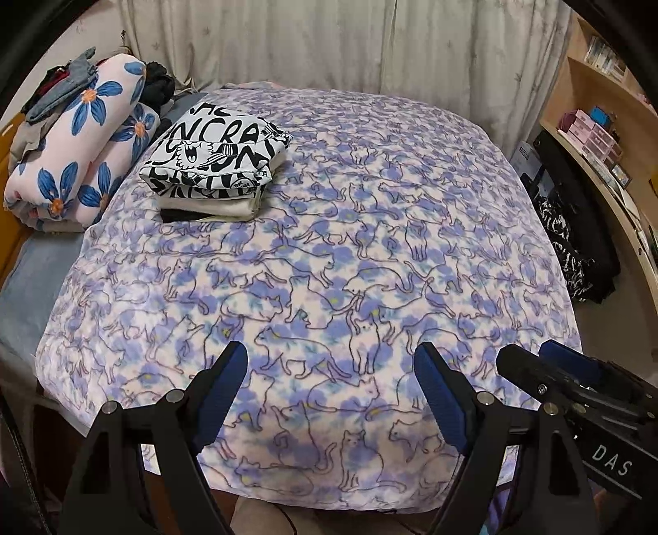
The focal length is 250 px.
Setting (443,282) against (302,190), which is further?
(302,190)

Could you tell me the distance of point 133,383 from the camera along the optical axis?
33.3 centimetres

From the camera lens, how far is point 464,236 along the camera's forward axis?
58.5cm

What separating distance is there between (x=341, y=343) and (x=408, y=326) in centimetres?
13.1

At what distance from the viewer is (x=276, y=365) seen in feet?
1.311

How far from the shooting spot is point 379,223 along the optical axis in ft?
1.894

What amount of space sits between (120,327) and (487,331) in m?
0.767

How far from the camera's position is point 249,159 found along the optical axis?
1.561ft

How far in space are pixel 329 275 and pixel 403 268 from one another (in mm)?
159

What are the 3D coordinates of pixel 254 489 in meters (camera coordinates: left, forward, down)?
(0.108, 0.272, 0.312)

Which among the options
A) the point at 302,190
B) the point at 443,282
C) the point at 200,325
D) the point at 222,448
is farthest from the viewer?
the point at 302,190

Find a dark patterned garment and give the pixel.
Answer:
[568,247]

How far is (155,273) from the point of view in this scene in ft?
1.527

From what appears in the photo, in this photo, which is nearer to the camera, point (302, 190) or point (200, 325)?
point (200, 325)

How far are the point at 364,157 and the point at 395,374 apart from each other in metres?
0.605

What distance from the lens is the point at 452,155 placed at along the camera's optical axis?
75.6 cm

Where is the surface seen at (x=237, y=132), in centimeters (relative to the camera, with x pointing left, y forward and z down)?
(21.3, 50.9, -35.0)

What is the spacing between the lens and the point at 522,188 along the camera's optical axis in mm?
717
